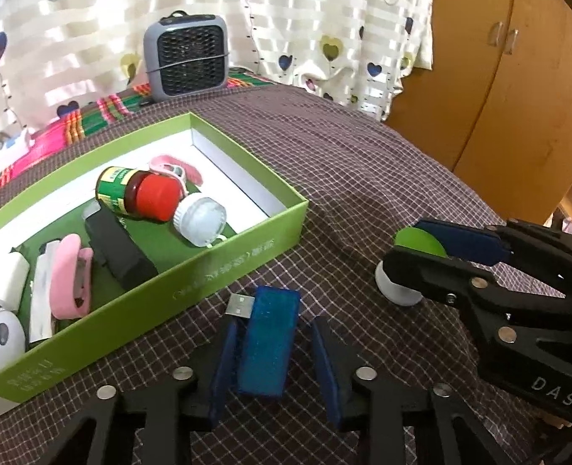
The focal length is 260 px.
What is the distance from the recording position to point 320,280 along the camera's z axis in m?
0.14

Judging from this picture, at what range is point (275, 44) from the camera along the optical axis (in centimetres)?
49.0

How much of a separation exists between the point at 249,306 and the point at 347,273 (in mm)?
64

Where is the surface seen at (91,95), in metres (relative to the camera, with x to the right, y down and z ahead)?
(-0.355, -0.272, 0.334)

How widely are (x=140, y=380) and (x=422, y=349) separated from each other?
0.489 ft

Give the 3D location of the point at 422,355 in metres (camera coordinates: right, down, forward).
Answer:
(0.078, 0.066, 0.118)

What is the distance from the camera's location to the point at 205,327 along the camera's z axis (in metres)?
0.12

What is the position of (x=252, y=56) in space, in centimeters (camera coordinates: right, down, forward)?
(-6.9, -39.7, 48.1)

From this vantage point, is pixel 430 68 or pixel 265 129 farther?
pixel 430 68

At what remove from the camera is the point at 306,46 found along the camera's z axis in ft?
1.79

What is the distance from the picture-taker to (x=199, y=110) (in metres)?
0.29

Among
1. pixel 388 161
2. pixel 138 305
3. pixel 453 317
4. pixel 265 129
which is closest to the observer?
pixel 138 305

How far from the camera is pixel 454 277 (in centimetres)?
9.0

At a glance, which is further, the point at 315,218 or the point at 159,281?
the point at 315,218

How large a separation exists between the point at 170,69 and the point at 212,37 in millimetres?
71

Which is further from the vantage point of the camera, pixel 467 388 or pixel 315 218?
pixel 315 218

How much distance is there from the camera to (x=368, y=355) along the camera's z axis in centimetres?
11.8

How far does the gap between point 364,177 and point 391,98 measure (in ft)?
2.54

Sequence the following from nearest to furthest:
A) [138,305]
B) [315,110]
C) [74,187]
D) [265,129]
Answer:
1. [138,305]
2. [74,187]
3. [265,129]
4. [315,110]

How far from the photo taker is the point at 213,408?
0.06m

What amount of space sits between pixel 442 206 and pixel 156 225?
0.25 meters

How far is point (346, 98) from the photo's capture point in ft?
2.27

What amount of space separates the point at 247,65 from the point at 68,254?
0.55 m
